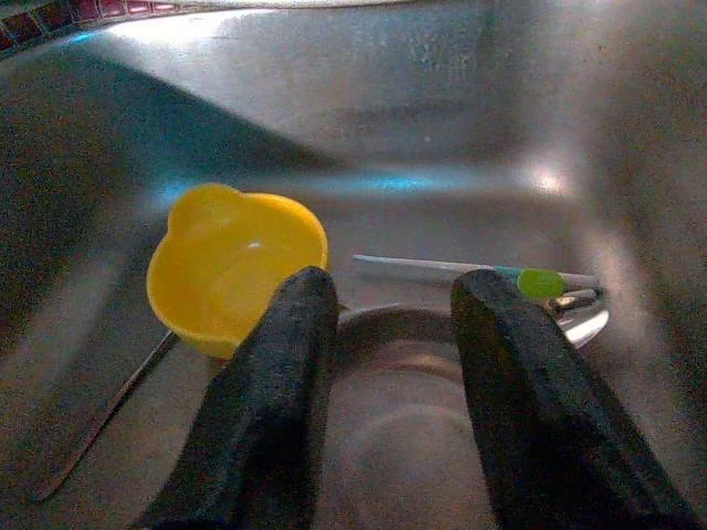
Seen from the camera, which is farther off, the green-tipped utensil seen at (540, 283) or pixel (410, 186)?
Options: pixel (410, 186) | the green-tipped utensil seen at (540, 283)
Answer: pixel (410, 186)
please estimate depth for pixel (509, 99)
Options: 27 cm | 43 cm
Answer: 27 cm
Looking at this photo, what's the depth of pixel (565, 129)?
Options: 42 cm | 27 cm
Answer: 27 cm
What depth would a depth sensor at the camera report for pixel (438, 222)?
Options: 69 cm | 32 cm
Answer: 32 cm
Give the 3D distance separating pixel (565, 129) and the green-tipped utensil seen at (540, 283).
Options: 5 cm | 9 cm | 19 cm | 39 cm
Answer: 9 cm
Tell me how far into the scene pixel (620, 199) sits, measured from the camera.
Options: 13 cm | 26 cm
Answer: 26 cm
How far apart, point to point, are pixel (620, 199) and pixel (438, 222)?
Options: 11 cm | 24 cm
Answer: 11 cm
Estimate the true distance between pixel (410, 186) and pixel (509, 99).
Options: 9 cm | 18 cm | 38 cm | 4 cm
Answer: 9 cm
